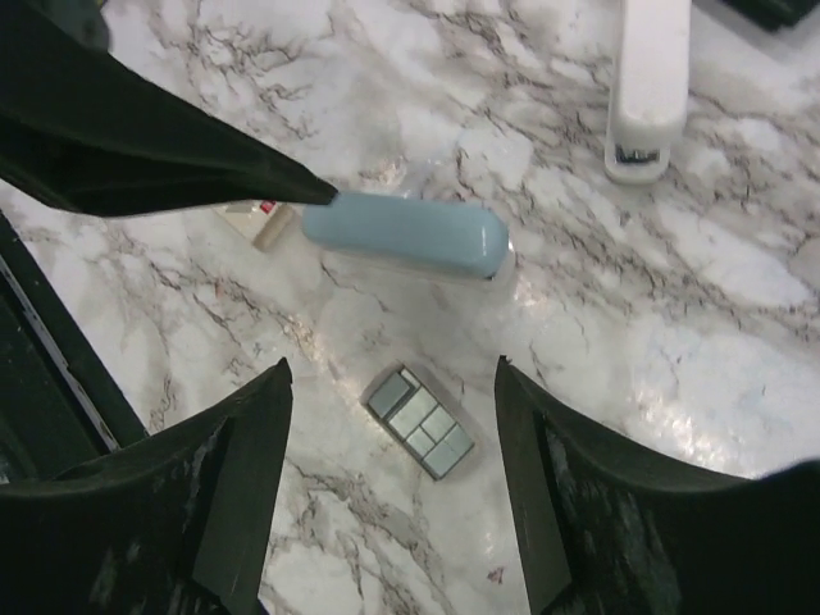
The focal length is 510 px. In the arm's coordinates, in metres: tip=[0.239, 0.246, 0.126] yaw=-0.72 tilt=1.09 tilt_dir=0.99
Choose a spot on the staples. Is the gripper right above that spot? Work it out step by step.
Staples: at (420, 420)
Going straight down, the gripper lands at: (457, 390)
Error right in the picture ≈ -0.018 m
Error up in the picture ≈ -0.014 m
Picture right, in the arm's axes = (cos(yaw), sin(yaw)) = (cos(-0.72), sin(-0.72)) = (0.752, -0.659)
Picture up, in the arm's axes = (-sin(yaw), cos(yaw)) = (0.659, 0.752)
Move = error right × picture right + error up × picture up = -0.018 × (0.752, -0.659) + (-0.014) × (0.659, 0.752) = (-0.023, 0.001) m
Target = tip + move = (0.239, 0.246) + (-0.023, 0.001) = (0.216, 0.247) m
Length of the move = √((-0.023)² + 0.001²) = 0.023 m
Lined up (within 0.02 m)? 0.023 ≥ 0.02, so no
